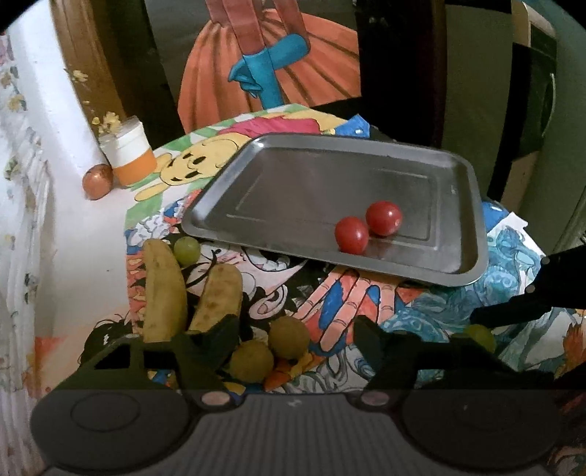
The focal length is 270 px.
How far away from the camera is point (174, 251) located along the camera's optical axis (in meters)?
0.23

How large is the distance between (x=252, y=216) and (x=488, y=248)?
22.1 cm

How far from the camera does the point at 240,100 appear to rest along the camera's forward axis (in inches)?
25.77

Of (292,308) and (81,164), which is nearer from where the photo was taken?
(292,308)

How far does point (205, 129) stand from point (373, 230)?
418mm

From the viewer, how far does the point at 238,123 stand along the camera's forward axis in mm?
470

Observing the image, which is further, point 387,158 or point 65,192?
point 65,192

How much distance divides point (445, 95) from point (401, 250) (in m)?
0.72

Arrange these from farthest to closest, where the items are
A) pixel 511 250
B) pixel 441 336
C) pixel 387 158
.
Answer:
pixel 387 158 → pixel 511 250 → pixel 441 336

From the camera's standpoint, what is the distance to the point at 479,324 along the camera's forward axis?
0.15 m

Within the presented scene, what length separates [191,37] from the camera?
47.7 centimetres

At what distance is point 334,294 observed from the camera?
0.20 m

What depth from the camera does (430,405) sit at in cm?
4.8

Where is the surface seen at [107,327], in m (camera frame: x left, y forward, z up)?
(0.173, 0.200, -0.068)

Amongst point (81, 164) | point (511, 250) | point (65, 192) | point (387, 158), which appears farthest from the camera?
point (81, 164)

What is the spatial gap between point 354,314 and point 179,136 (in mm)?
694

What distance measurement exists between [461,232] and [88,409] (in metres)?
0.27

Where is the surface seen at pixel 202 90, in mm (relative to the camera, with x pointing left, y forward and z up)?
(243, 592, 430)

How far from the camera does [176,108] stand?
1.942 feet

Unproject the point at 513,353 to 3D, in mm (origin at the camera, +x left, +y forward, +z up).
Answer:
(-150, 132, -69)

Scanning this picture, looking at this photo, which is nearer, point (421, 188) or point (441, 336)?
point (441, 336)

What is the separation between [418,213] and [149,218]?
0.30 metres

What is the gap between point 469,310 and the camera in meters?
0.16
